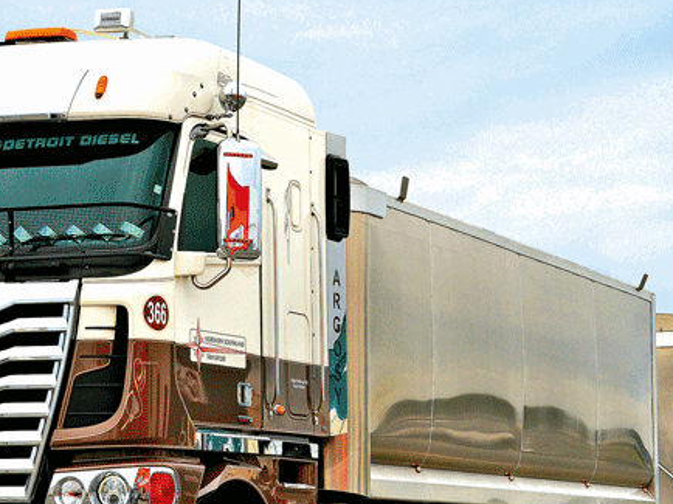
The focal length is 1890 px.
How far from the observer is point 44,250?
10.4m

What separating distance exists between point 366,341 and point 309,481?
52.8 inches

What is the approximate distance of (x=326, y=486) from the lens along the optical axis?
12632mm

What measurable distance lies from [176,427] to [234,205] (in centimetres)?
129

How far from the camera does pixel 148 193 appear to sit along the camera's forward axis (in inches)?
418

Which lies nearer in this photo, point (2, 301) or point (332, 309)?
point (2, 301)

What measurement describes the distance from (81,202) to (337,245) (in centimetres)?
272

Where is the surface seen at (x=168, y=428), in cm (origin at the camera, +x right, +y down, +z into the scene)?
(-92, 97, 1030)

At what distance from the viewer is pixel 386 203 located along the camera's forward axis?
549 inches

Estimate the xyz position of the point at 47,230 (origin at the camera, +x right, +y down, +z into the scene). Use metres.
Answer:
(-1.62, -0.12, 10.53)

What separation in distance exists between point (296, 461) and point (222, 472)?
1.24 m

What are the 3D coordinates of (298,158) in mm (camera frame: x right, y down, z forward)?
(-251, -612, 12458)

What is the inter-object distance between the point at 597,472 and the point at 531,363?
6.69ft

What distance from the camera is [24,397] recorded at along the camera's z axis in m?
10.2

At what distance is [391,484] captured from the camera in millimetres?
13568

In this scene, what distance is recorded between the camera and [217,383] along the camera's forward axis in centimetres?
1092

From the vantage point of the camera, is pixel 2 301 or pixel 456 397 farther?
pixel 456 397

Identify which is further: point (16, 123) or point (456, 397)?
point (456, 397)

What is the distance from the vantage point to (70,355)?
10199 mm

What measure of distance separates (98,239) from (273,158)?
6.44ft

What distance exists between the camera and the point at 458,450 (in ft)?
48.8
